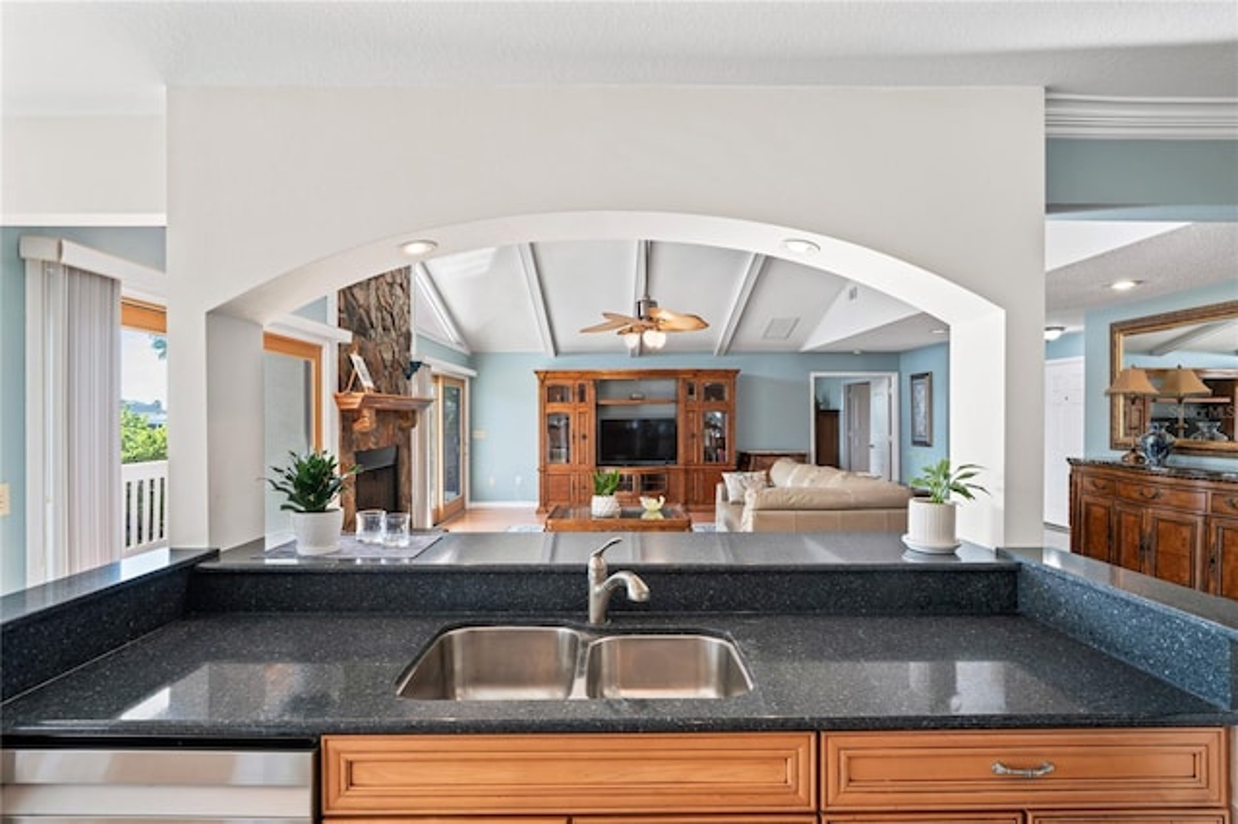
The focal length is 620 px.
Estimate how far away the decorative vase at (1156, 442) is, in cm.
396.7
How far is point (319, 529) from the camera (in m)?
1.866
